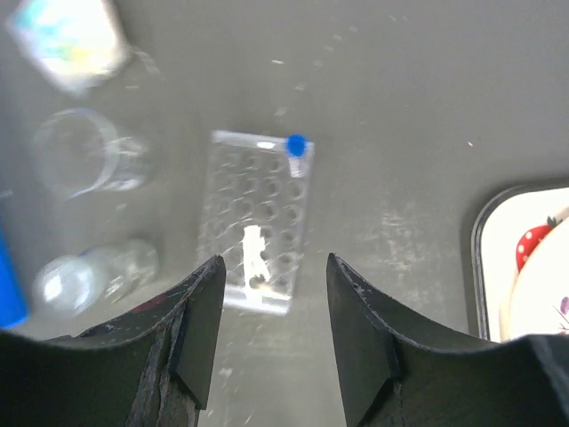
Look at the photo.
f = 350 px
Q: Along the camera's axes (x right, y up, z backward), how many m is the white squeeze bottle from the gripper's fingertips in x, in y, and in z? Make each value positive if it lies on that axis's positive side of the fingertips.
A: (-0.120, -0.019, -0.094)
